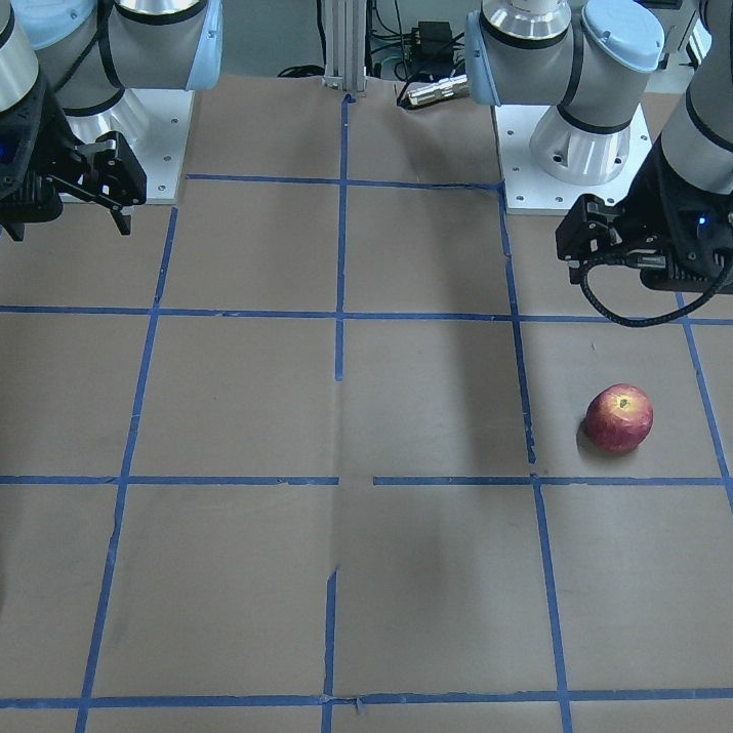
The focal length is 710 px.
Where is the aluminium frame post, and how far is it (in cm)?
(344, 21), 108.8 cm
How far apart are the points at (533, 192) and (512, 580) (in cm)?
58.6
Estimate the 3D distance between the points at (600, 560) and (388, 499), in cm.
25.4
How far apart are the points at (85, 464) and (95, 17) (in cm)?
55.9
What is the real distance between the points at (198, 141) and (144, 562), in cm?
65.4
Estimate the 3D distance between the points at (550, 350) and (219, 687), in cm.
57.1
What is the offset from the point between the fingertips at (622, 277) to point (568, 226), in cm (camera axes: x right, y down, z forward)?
-6.7, -3.3, -6.9
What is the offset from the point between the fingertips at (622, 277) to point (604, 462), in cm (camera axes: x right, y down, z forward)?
4.9, 19.8, 22.5
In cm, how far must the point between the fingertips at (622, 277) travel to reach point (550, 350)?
30.6
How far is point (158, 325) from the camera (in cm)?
94.9
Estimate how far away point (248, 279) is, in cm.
99.5
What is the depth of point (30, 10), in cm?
88.5
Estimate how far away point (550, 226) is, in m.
1.067
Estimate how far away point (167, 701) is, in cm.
72.6
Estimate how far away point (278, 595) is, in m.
0.782
